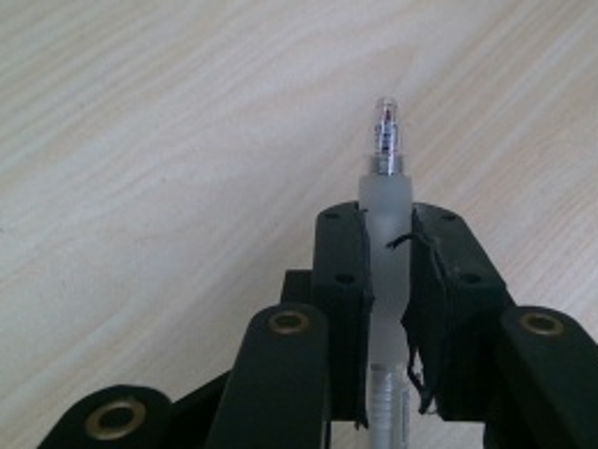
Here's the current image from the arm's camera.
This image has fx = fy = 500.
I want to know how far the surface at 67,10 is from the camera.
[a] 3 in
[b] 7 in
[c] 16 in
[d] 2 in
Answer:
[b] 7 in
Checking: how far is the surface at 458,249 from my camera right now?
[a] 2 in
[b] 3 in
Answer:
[b] 3 in
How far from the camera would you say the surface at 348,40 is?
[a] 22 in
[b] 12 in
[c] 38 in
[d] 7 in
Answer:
[d] 7 in
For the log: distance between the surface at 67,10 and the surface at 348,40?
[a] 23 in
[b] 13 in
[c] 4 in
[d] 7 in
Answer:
[c] 4 in
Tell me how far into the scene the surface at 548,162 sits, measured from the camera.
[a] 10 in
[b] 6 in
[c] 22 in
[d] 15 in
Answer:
[b] 6 in
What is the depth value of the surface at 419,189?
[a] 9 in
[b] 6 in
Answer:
[b] 6 in
